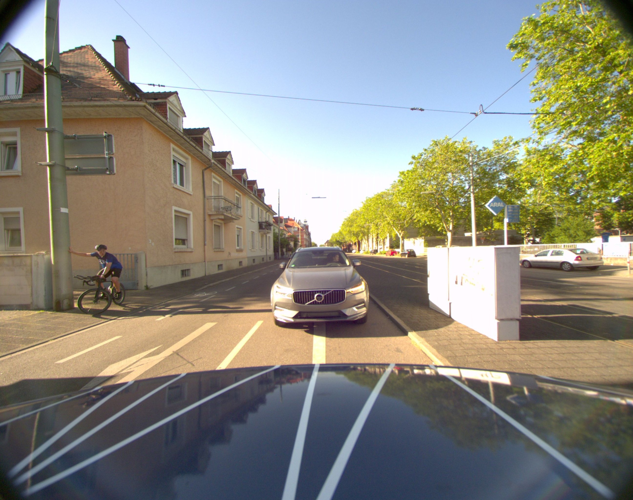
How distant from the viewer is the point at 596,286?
26.3 feet

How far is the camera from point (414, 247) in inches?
1906

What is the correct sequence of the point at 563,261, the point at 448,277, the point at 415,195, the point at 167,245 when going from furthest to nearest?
the point at 415,195
the point at 563,261
the point at 167,245
the point at 448,277

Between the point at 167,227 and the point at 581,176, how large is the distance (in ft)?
79.8

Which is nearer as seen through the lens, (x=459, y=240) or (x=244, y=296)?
(x=244, y=296)

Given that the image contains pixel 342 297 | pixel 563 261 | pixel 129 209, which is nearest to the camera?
pixel 342 297

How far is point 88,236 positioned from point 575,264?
25.3 metres

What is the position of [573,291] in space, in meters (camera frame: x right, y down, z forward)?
(8.31, 1.27, 7.23)

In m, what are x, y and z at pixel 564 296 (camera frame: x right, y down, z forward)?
(7.34, 1.30, 6.63)

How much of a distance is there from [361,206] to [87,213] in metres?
57.2

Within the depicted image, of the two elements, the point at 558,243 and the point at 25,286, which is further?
the point at 558,243

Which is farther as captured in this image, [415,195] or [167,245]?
[415,195]

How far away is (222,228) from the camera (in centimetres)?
1671

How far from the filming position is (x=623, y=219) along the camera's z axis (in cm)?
3508

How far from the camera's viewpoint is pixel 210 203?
14.8 metres

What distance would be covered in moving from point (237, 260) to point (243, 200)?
19.9ft

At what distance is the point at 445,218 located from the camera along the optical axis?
105 feet

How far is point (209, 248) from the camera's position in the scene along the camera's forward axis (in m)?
14.7

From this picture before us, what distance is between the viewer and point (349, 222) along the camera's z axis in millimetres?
79037

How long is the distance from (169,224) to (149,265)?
232 cm

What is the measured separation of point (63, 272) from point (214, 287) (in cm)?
539

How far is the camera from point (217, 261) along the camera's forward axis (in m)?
15.8

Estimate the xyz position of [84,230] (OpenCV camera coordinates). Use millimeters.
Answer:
(-9657, -901, 9222)
